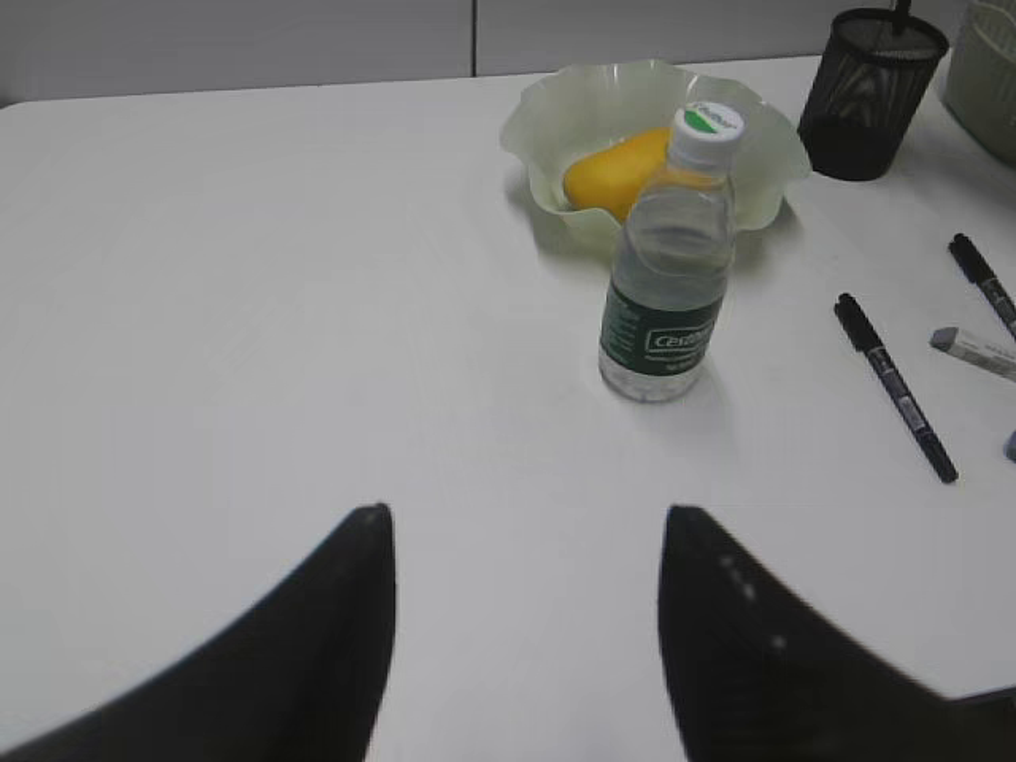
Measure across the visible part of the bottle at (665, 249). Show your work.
Real span ≈ 5.6 cm
Endpoints: (619, 240), (729, 263)
Apparent span = √((729 − 619)² + (263 − 240)²) = 112 px
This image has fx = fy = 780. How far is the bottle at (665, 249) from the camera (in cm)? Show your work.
Distance = focal length × real span ÷ apparent span = 780 × 5.6 ÷ 112 = 39.0 cm
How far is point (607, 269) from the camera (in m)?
0.53
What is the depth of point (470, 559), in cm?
38.0
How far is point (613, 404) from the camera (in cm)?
45.1
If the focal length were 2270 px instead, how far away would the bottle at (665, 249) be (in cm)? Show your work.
Distance = focal length × real span ÷ apparent span = 2270 × 5.6 ÷ 112 = 113.5 cm
